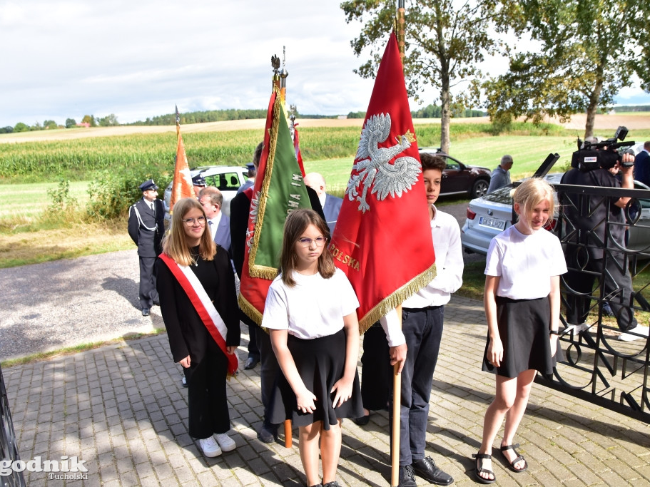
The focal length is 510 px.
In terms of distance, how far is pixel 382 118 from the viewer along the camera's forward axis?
3.30 metres

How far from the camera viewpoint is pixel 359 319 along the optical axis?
327 centimetres

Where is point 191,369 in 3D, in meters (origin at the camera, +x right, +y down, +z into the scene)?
(-0.98, 0.92, 3.75)

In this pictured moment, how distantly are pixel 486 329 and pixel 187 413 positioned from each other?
3718mm

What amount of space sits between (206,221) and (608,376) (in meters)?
3.94

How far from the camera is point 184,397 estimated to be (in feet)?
16.1

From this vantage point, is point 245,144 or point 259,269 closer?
point 259,269

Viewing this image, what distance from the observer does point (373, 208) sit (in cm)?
325

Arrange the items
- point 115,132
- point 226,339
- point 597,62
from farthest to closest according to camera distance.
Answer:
point 115,132
point 597,62
point 226,339

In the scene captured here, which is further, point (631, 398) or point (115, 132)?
point (115, 132)

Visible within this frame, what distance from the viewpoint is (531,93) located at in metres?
17.9

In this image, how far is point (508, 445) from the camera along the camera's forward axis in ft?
11.8

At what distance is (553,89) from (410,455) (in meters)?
17.0

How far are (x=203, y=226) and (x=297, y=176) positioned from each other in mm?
778

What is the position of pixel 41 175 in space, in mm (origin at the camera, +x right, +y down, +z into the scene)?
(-18360, -4443, 33206)

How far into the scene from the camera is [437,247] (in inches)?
132

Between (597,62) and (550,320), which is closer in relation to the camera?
(550,320)

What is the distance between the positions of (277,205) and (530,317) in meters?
1.89

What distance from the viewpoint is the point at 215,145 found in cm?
3999

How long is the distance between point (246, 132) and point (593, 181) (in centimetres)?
4794

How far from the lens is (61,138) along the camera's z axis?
55855 mm

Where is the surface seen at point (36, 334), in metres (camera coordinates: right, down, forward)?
(-4.13, 1.31, 7.35)

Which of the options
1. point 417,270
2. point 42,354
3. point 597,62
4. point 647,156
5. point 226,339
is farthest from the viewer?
point 597,62
